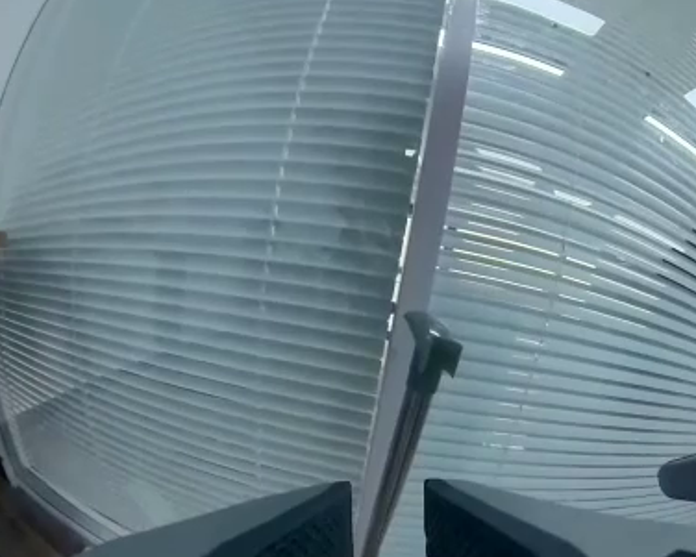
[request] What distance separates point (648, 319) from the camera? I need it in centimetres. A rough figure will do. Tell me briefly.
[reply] Point (648, 319) lies at roughly 26 cm from the camera.
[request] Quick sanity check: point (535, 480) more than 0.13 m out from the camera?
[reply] Yep
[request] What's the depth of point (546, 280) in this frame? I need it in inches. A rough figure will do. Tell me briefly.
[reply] Point (546, 280) is at a depth of 11 in.
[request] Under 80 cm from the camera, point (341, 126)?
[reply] Yep
